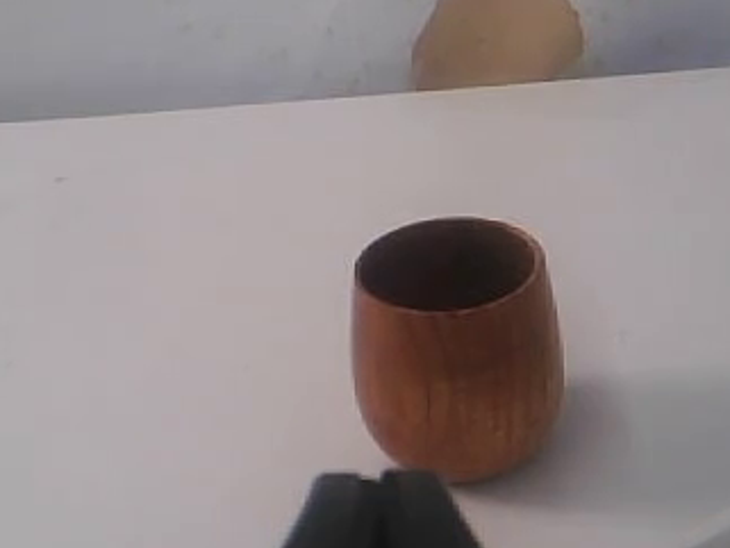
### Could you estimate how far the spot at 449,67 is from the camera? Use a full sentence.
In this image, the depth of the spot at 449,67 is roughly 0.726 m.

### Could you estimate how far the spot at 662,358 is from the camera? Use a full sentence.
In this image, the depth of the spot at 662,358 is roughly 0.450 m.

### Could you estimate how far the spot at 80,237 is from the camera? Use a full sentence.
In this image, the depth of the spot at 80,237 is roughly 0.603 m.

### Could you estimate how far the spot at 672,94 is from the camera? Use a full sentence.
In this image, the depth of the spot at 672,94 is roughly 0.668 m.

